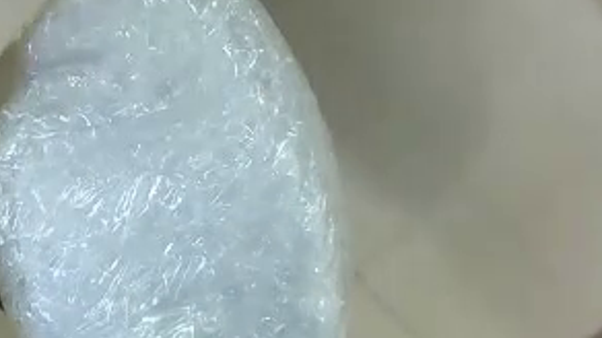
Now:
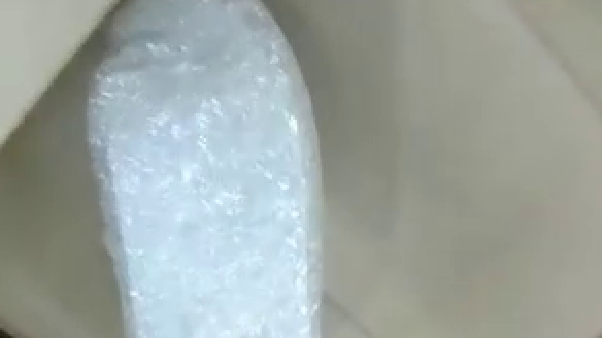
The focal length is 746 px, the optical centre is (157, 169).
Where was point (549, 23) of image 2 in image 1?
out of view
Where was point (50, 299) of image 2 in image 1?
hidden
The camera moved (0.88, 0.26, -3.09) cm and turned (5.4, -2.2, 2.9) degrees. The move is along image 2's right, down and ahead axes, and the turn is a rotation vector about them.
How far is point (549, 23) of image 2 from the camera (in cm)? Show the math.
Match in image 1: out of view, so can't triangulate
Estimated depth ≈ 21.5 cm
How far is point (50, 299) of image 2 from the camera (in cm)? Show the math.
Match in image 1: hidden, so can't triangulate
Estimated depth ≈ 27.5 cm
